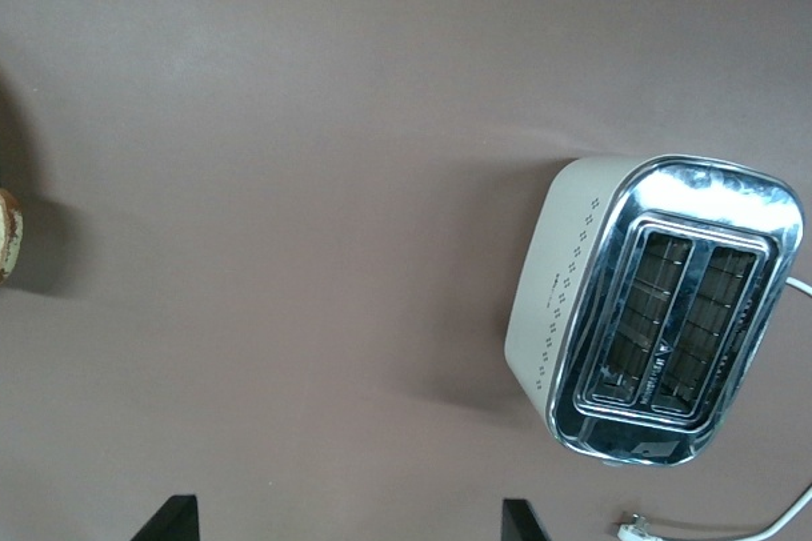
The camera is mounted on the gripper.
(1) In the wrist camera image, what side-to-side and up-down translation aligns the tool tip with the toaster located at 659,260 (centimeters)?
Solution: Right: 23.1 centimetres and up: 8.0 centimetres.
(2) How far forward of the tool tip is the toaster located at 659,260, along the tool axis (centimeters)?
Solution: Approximately 25.7 centimetres.
